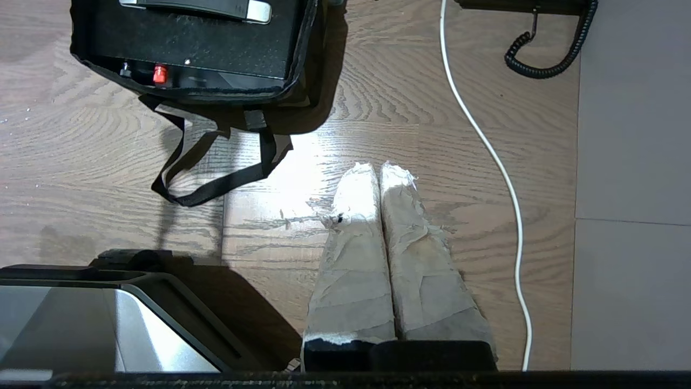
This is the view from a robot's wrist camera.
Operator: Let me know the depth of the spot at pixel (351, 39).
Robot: 24 in.
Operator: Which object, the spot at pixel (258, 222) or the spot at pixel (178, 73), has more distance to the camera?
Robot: The spot at pixel (258, 222).
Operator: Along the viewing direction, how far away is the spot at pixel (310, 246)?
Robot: 23 in.
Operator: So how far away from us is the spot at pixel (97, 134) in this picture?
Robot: 23 in.
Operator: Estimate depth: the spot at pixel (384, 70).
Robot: 24 in.
